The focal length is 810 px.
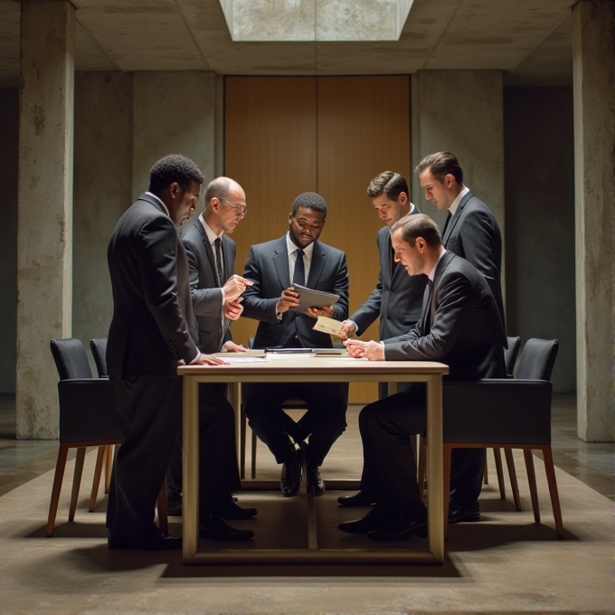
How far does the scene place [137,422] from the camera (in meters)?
3.26

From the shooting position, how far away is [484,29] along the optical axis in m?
7.34

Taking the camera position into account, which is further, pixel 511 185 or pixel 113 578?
pixel 511 185

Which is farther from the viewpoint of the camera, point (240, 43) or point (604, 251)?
point (240, 43)

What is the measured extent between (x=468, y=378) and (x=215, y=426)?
3.71 ft

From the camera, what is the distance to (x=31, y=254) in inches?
256

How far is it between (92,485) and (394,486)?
6.66 feet

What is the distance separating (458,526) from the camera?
12.4 ft

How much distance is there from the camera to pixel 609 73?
21.2 ft

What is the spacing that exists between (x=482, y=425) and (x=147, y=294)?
1.49m

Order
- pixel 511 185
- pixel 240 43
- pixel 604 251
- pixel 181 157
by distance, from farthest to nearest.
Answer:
pixel 511 185 → pixel 240 43 → pixel 604 251 → pixel 181 157

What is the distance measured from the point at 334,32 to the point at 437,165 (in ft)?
13.5

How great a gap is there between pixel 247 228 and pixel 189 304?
18.2 ft

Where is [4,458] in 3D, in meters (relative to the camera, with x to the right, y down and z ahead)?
(-2.10, 1.05, 5.66)

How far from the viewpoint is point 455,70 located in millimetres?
8617

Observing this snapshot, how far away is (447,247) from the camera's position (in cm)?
415

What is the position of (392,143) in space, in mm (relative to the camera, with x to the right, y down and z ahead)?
(938, -1801, 8930)

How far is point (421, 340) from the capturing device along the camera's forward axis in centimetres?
346

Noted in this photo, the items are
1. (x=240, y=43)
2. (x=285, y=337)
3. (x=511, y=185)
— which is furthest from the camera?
(x=511, y=185)

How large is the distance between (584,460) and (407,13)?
3999mm

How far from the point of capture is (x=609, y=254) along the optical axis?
255 inches

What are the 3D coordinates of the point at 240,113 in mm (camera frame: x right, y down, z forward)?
(-741, -2132, 8945)

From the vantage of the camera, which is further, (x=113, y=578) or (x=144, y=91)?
(x=144, y=91)
